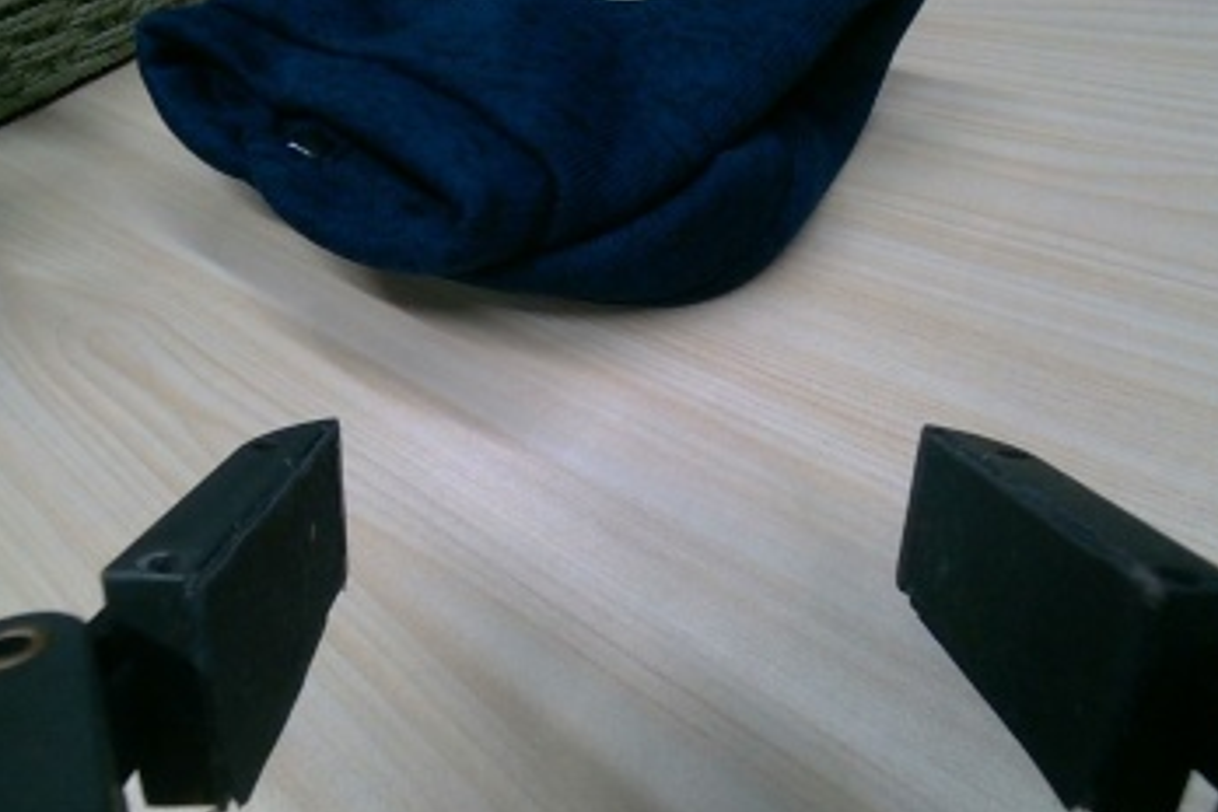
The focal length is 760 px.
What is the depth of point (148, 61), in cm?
22.9
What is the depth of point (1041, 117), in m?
0.221
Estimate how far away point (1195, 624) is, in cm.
6.0
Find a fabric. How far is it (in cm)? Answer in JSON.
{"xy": [530, 138], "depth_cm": 17.7}
